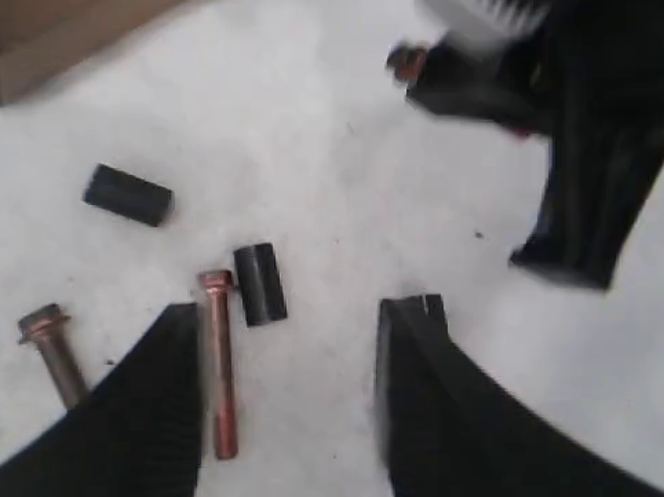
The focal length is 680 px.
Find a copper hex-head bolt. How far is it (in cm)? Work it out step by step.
Pixel: (218, 284)
Endpoints: (215, 270), (221, 459)
Apparent span = sqrt((221 - 215)**2 + (459 - 270)**2) = 189 px
Physical span ~ 6.8 cm
Distance from the camera = focal length * physical span / apparent span = 680 * 6.8 / 189 = 24.5 cm
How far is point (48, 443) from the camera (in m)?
0.075
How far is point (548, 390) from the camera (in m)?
0.304
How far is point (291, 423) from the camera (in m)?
0.264
